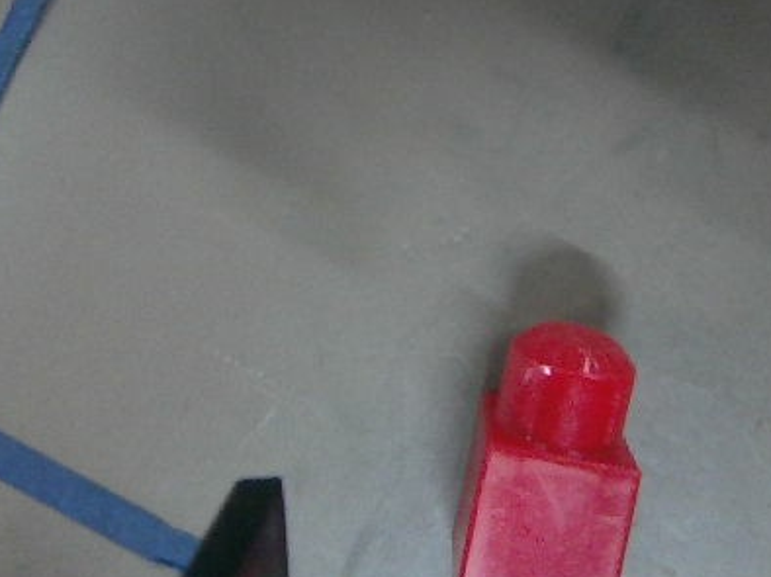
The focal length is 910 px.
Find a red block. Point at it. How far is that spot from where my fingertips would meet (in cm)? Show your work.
Where the fingertips would meet: at (556, 493), depth ~ 16.0 cm
Red block: at (544, 523), depth ~ 17.4 cm
Ahead = object depth - fingertip depth = 17.4 - 16.0 = 1.4 cm
Right of the fingertips ~ -0.1 cm
Down from the fingertips ~ 1.1 cm
Total distance = sqrt(ahead**2 + right**2 + down**2) = sqrt(1.4**2 + (-0.1)**2 + 1.1**2) = 1.8 cm
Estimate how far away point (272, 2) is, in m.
0.195
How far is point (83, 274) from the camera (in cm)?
19.8
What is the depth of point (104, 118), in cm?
19.5
